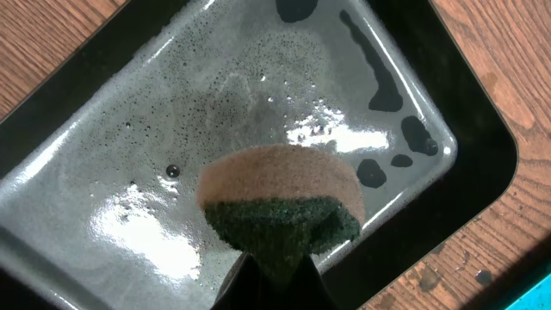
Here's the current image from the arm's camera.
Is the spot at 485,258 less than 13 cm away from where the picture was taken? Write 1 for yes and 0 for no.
0

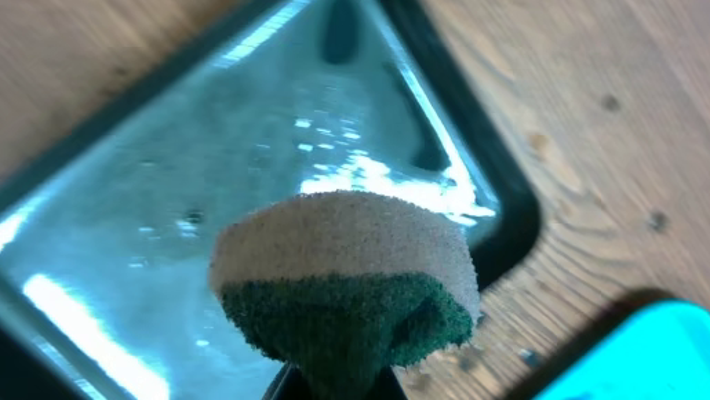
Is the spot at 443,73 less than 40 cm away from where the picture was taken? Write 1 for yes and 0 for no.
1

